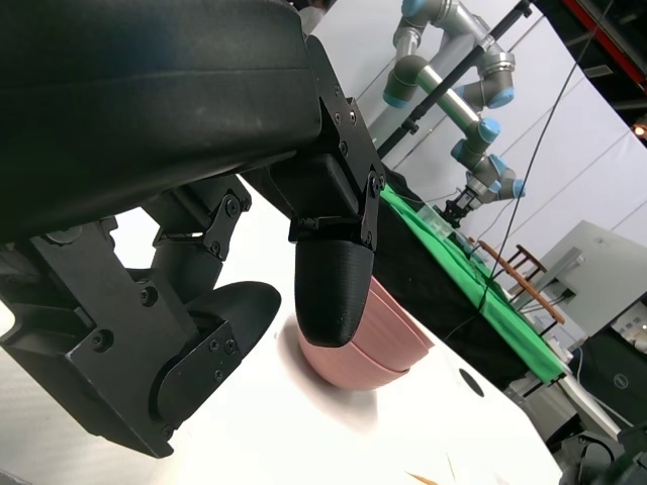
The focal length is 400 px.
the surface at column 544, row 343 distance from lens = 1.255m
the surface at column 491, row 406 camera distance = 0.687m
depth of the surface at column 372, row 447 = 0.335m
